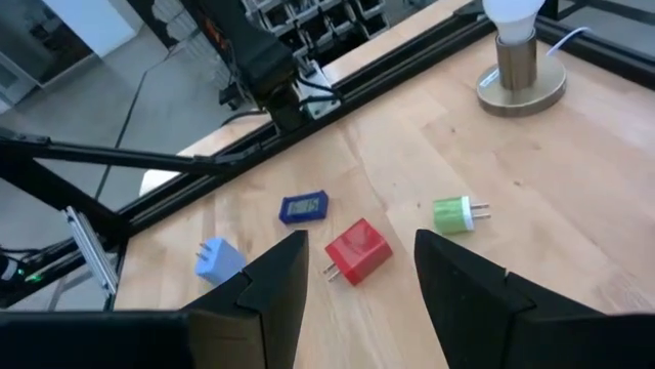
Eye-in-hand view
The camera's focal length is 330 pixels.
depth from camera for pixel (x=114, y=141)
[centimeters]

305.4 centimeters

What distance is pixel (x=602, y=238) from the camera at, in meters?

0.278 meters

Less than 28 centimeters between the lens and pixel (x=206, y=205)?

No

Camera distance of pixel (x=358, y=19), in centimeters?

203.9 centimeters

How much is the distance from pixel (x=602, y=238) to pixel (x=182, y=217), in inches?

21.9 inches

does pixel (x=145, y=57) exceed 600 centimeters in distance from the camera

No

